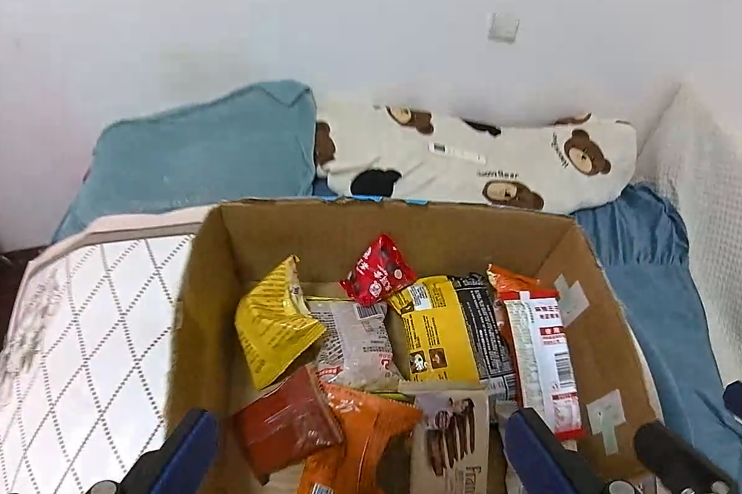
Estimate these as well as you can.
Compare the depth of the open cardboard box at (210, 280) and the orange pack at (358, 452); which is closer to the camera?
orange pack
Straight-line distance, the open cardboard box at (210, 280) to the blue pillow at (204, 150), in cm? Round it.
81
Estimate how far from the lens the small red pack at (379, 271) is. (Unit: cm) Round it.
32
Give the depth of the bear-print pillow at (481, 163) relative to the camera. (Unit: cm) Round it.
96
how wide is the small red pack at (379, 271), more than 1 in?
yes
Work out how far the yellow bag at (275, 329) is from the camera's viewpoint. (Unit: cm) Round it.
28
